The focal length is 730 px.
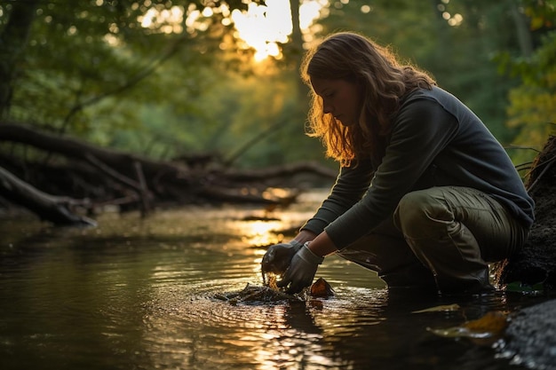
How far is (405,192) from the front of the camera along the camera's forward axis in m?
3.01

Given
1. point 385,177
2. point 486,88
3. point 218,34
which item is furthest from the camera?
point 486,88

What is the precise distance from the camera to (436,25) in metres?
31.6

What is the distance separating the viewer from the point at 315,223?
135 inches

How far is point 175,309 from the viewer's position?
2.92 m

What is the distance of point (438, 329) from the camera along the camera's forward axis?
2285mm

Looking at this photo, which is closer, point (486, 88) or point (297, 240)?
point (297, 240)

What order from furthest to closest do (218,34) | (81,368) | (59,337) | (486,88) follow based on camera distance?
(486,88)
(218,34)
(59,337)
(81,368)

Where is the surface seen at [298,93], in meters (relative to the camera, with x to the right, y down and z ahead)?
(1.01, -4.44, 35.56)

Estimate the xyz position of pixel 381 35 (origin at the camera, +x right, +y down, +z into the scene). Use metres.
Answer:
(4.23, -6.11, 30.00)

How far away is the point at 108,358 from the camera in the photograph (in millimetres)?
2084

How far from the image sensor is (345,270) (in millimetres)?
4336

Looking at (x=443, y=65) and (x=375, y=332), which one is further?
(x=443, y=65)

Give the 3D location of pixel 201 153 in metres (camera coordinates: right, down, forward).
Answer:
(-1.32, -0.55, 12.62)

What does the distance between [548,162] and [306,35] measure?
2820 centimetres

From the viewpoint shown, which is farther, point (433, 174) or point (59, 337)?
point (433, 174)

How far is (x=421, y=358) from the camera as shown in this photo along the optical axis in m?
1.98

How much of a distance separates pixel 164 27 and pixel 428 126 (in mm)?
12878

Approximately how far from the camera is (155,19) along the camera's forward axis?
43.0 feet

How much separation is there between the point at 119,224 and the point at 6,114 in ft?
12.0

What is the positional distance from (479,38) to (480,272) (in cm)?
3080

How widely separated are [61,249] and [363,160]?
113 inches

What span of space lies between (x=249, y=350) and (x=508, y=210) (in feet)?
4.73
